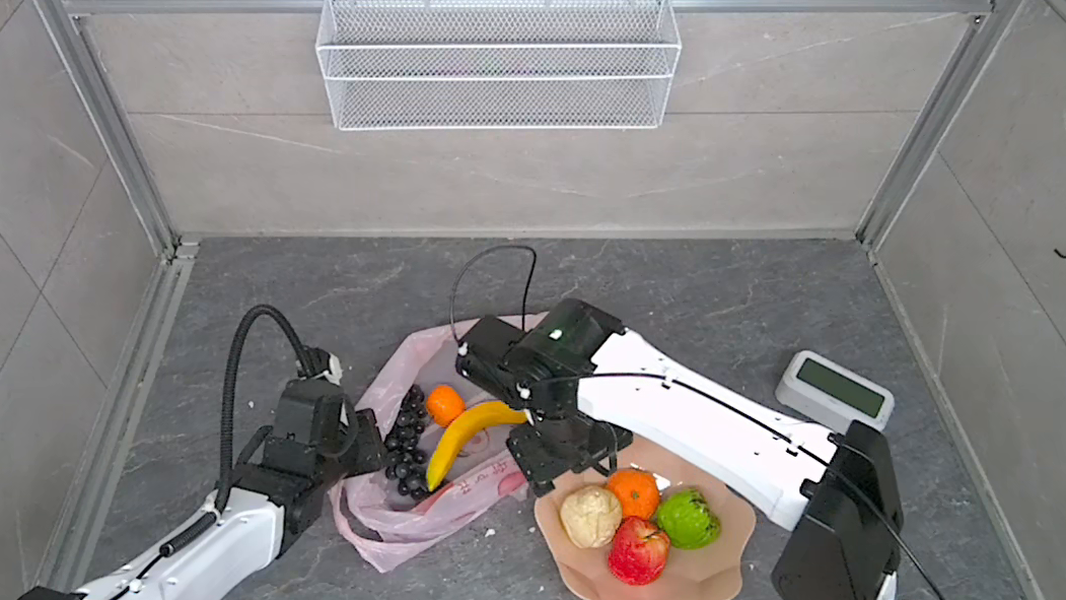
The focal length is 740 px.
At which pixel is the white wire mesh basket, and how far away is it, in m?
(383, 68), 0.901 m
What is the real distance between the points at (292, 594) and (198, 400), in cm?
32.2
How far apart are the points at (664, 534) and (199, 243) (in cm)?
87.5
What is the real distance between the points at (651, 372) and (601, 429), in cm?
18.9
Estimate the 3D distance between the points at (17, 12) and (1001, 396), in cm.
134.0
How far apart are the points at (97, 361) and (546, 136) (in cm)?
73.3
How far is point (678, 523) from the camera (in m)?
0.845
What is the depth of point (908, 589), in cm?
87.1
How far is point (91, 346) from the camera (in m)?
1.049
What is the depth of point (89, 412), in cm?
106.8
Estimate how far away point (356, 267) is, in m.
1.195
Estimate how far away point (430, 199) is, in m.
1.218
